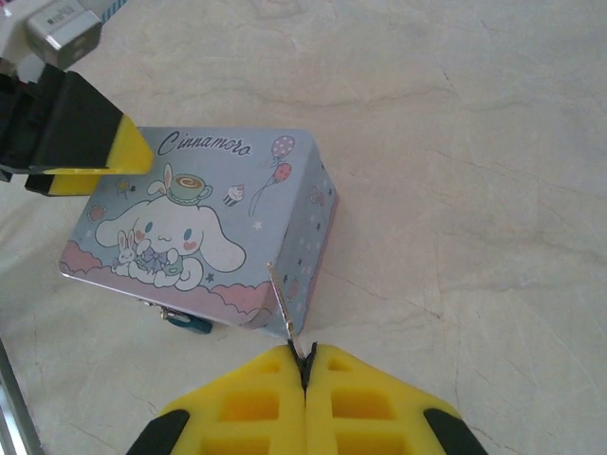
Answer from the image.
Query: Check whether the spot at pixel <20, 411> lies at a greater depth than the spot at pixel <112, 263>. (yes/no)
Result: yes
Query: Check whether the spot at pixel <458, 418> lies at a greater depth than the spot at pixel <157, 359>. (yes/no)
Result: no
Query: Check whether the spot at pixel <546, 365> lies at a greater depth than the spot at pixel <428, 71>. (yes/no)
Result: no
